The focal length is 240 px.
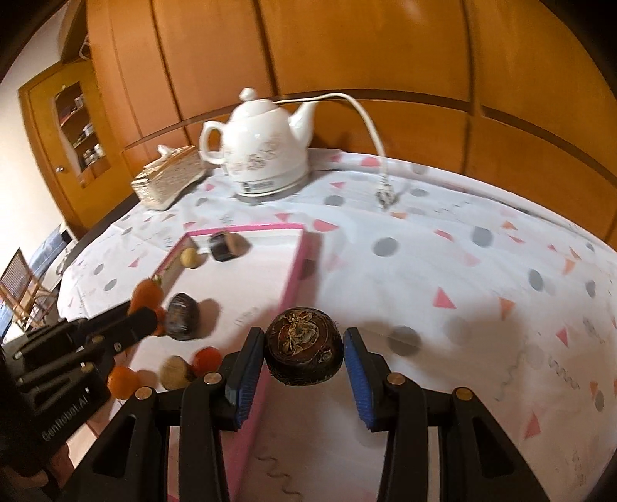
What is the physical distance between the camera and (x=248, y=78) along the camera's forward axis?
38.6 centimetres

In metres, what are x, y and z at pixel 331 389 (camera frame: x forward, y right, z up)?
(0.167, 0.022, -0.092)

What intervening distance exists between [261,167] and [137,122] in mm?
844

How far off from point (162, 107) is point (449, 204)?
0.860 m

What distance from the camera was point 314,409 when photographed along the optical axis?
15.7cm

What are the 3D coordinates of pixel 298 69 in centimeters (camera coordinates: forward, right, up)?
(33.0, -1.0, 37.7)

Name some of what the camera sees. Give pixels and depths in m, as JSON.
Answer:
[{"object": "carrot", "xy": [147, 294], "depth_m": 0.133}, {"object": "patterned tablecloth", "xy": [482, 290], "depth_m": 0.202}, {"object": "dark brown round fruit", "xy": [303, 356], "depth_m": 0.107}]

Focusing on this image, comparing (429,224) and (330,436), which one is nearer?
(330,436)

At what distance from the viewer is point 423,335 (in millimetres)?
183

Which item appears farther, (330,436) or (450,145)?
(450,145)

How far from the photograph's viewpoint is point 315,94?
0.359m

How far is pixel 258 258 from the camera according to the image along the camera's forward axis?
283 mm

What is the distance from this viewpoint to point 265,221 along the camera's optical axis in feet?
1.082

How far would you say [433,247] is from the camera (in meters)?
0.246

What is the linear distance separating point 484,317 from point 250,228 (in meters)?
0.287

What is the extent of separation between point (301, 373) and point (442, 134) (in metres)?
0.405

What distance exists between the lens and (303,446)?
0.137 meters

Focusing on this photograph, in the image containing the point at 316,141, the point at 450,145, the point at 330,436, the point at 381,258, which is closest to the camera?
the point at 330,436
